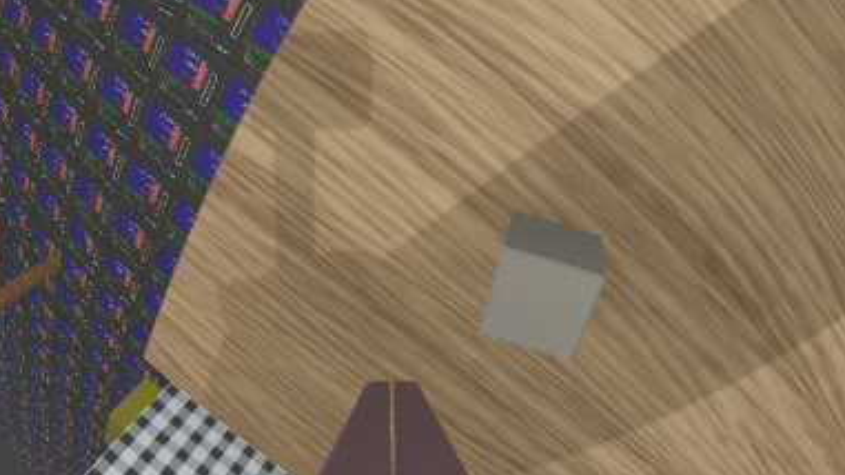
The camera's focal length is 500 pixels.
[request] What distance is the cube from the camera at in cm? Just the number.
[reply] 19.4
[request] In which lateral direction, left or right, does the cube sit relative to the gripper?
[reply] right
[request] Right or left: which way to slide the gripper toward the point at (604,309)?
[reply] right
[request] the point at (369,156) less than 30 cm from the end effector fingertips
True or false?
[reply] True.
